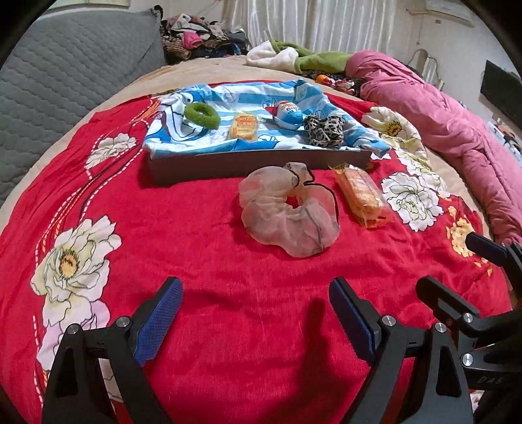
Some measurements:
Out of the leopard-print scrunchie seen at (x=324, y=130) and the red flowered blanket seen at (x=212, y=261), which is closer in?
the red flowered blanket
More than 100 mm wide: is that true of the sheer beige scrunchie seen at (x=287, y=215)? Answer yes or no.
no
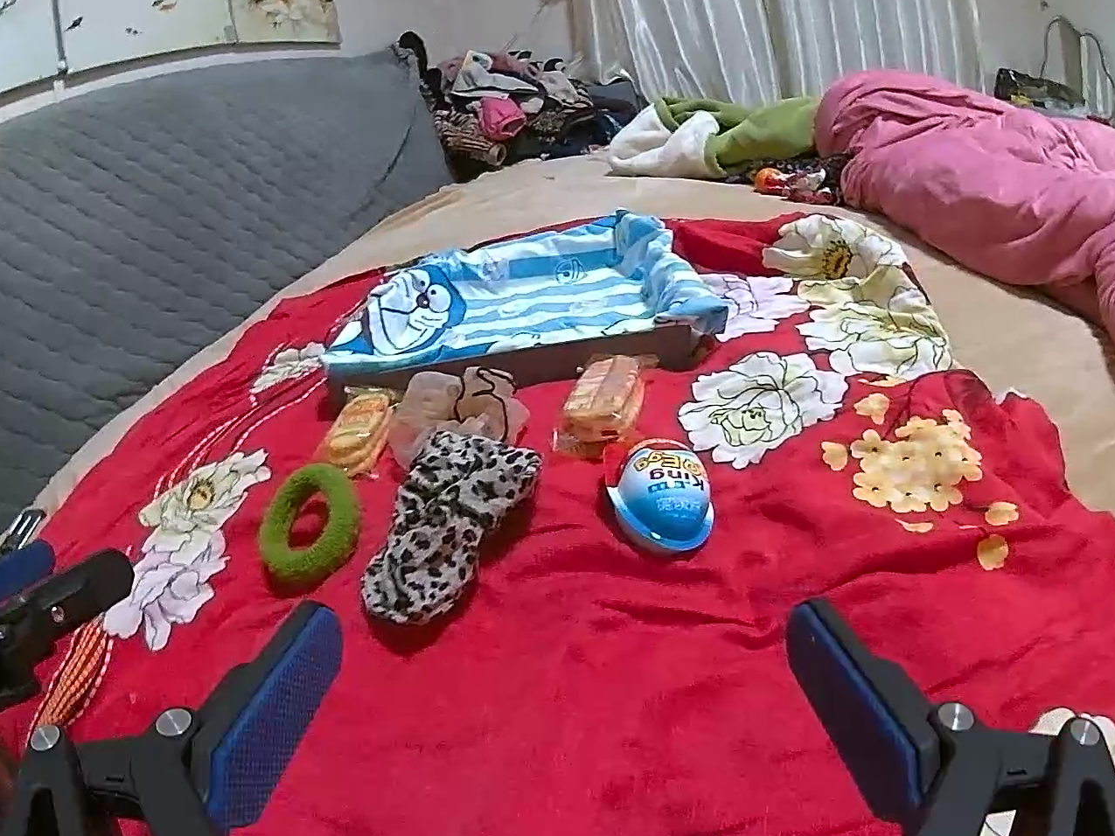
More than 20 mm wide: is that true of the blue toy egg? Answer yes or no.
yes
